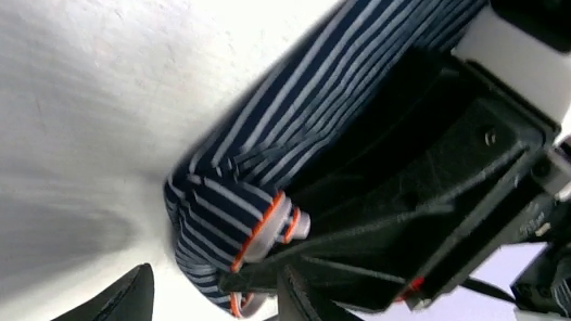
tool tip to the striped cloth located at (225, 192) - 3 centimeters
